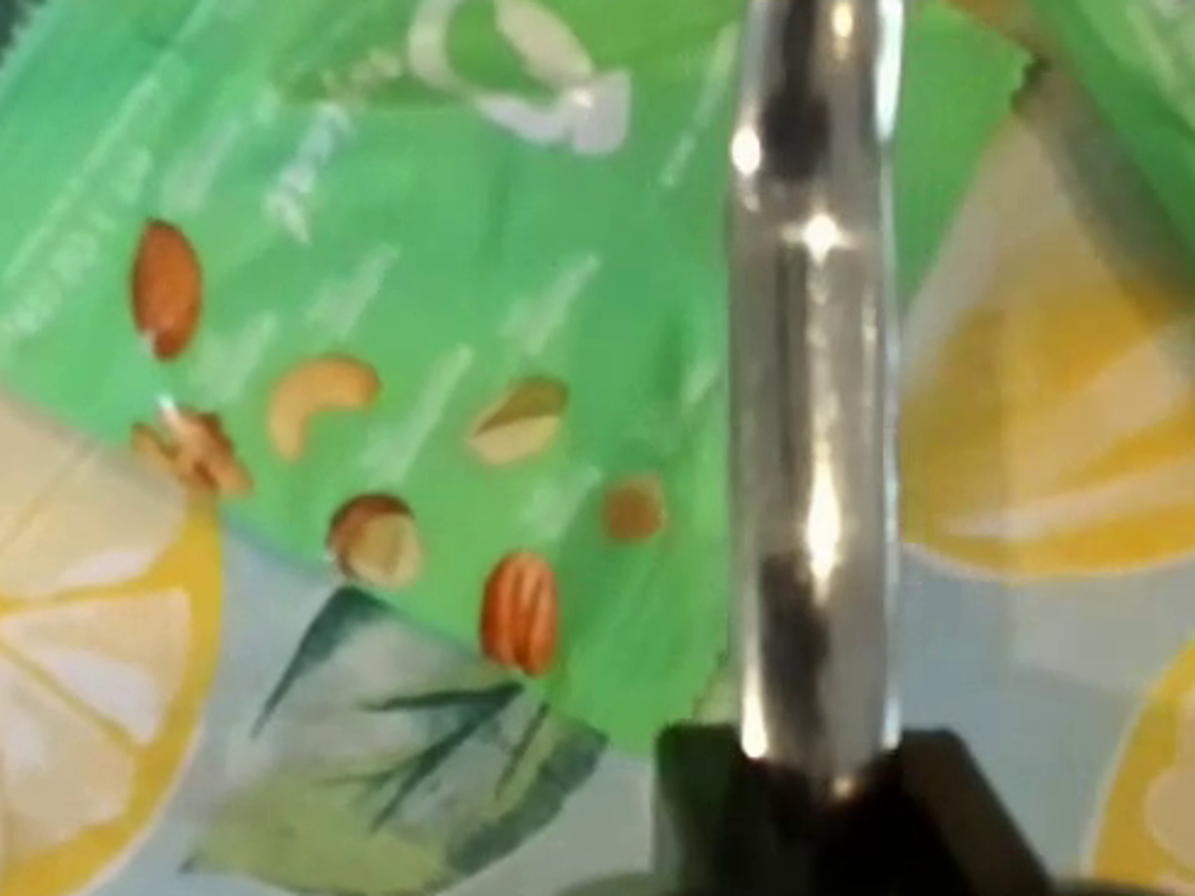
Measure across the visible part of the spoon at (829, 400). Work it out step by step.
Real size ≈ 1.4 cm
Edge pixels: (732, 400), (895, 401)
Size in pixels = sqrt((895 - 732)^2 + (401 - 400)^2) = 163 px
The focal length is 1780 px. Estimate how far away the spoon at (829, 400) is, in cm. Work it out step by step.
Distance = focal length * real size / size in pixels = 1780 * 1.4 / 163 = 15.3 cm
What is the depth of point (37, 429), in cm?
21.2
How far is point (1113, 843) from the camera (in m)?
0.203
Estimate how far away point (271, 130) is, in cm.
18.0
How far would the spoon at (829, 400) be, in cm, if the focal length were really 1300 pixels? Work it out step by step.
Distance = focal length * real size / size in pixels = 1300 * 1.4 / 163 = 11.2 cm
